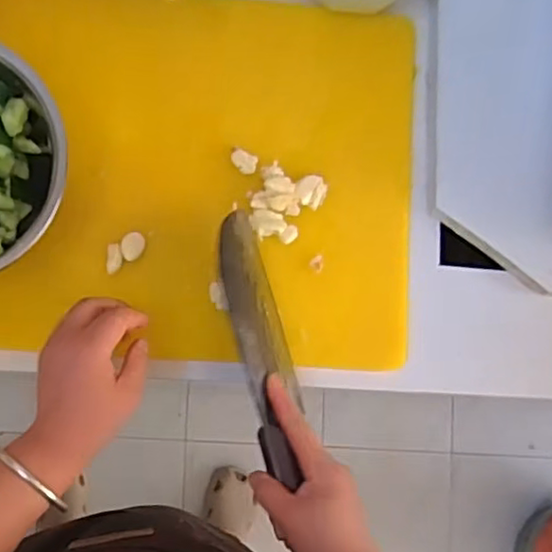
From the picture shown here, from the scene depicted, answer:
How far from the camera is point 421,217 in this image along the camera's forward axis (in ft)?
2.113

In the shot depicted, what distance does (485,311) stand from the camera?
650 millimetres

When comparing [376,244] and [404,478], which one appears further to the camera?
[404,478]

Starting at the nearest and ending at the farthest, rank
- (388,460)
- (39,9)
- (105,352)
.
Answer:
(105,352), (39,9), (388,460)

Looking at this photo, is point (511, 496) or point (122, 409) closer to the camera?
point (122, 409)

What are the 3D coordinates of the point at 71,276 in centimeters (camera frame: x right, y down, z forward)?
(-18.2, 0.0, 55.4)

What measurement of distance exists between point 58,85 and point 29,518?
1.222 ft

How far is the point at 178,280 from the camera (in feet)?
1.838

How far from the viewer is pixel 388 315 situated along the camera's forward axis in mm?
599

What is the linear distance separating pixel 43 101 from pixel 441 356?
42.3cm

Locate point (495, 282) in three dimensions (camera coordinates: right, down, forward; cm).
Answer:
(20.3, 1.1, 65.0)

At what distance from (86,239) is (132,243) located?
45mm

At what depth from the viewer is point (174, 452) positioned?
1.310m

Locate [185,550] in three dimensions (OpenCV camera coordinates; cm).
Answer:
(-6.7, 20.5, 45.4)

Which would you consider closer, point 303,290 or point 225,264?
point 225,264

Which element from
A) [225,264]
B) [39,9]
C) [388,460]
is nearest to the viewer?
[225,264]

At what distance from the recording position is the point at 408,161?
25.06 inches

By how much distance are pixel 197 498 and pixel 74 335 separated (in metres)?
0.953

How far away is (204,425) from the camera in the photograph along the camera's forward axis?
1344 mm

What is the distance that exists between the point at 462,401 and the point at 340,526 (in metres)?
1.125

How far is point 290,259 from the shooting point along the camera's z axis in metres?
0.590

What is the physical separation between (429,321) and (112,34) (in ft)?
1.284

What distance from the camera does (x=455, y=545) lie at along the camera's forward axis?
1419 mm
